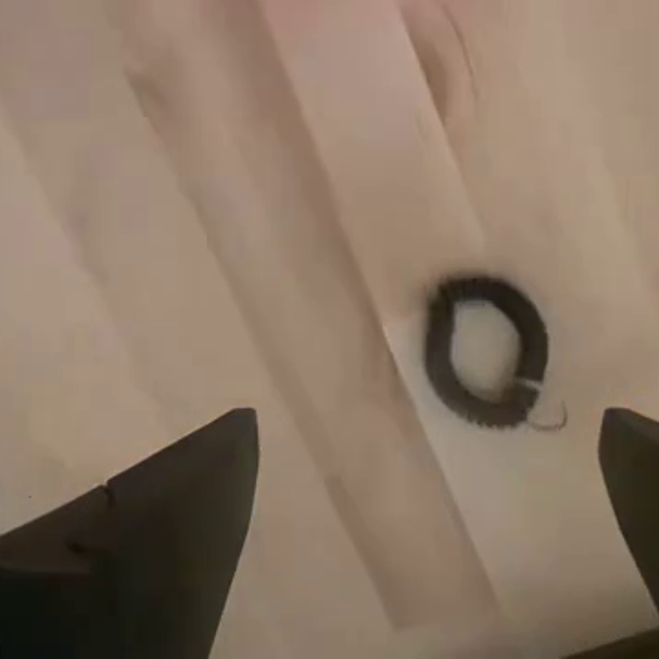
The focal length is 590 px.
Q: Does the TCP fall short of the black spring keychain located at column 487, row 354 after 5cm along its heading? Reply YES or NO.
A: YES
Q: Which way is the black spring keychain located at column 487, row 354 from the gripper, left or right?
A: My answer: right.
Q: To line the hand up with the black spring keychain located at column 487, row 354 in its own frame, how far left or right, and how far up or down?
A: You'd move 3.0cm right and 3.1cm down.
